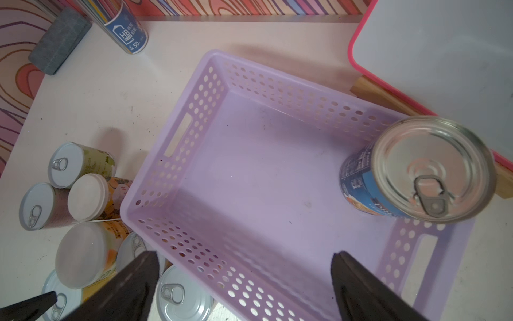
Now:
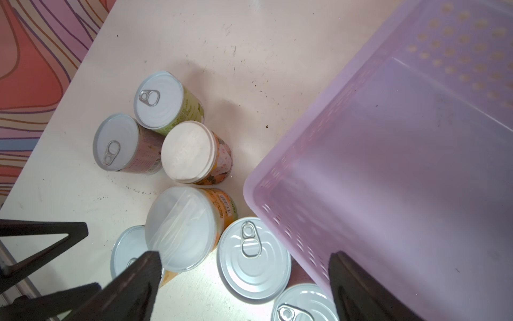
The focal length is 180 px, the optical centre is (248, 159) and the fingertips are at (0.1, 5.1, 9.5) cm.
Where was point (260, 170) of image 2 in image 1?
[129, 196]
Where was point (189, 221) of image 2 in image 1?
[86, 248]
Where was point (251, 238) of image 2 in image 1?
[140, 245]
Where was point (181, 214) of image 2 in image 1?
[80, 244]
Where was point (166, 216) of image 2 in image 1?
[70, 249]
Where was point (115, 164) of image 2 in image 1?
[38, 224]
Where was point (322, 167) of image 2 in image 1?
[200, 178]
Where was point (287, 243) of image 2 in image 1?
[153, 242]
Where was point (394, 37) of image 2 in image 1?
[209, 84]
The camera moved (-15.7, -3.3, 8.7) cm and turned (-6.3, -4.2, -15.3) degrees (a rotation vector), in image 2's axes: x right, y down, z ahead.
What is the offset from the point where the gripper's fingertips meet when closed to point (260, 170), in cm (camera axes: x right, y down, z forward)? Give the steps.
Same point in image 1: (129, 196)
Lens distortion: small
With the camera's turn undone = (129, 196) rotated by (6.3, 4.2, 15.3) degrees = (145, 146)
Disparity in x = 145 - 260 = -115 px
Pixels from centre = 145 - 248 = -103 px
Depth = (focal length * move right - pixels from centre * move ahead) / disparity = (180 * (-15.7) - (-103) * 8.7) / (-115) = (-2826 - (-896.1)) / (-115) = -1929.9 / (-115) = 16.8 cm
Right of the camera = (x - centre x) * depth / focal length = (260 - 248) * 16.8 / 180 = 1.1 cm
Down from the camera = (y - centre y) * depth / focal length = (170 - 159) * 16.8 / 180 = 1.0 cm
Offset = (right, down, depth) - fingertips = (1.1, 1.0, 16.8) - (0.1, 5.1, 9.5) = (1.0, -4.1, 7.3) cm
Would the fingertips close on that exact spot? no
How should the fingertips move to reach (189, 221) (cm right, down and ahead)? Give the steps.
Same point in image 1: (86, 248)
Lens distortion: small
With the camera's turn undone = (86, 248) rotated by (6.3, 4.2, 15.3) degrees = (100, 181)
Disparity in x = 100 - 189 = -89 px
Pixels from centre = 100 - 248 = -148 px
Depth = (focal length * move right - pixels from centre * move ahead) / disparity = (180 * (-15.7) - (-148) * 8.7) / (-89) = (-2826 - (-1287.6)) / (-89) = -1538.4 / (-89) = 17.3 cm
Right of the camera ≈ -5.7 cm
Down from the camera ≈ 5.6 cm
Offset = (right, down, depth) - fingertips = (-5.7, 5.6, 17.3) - (0.1, 5.1, 9.5) = (-5.8, 0.5, 7.8) cm
Would the fingertips close on that exact spot? no
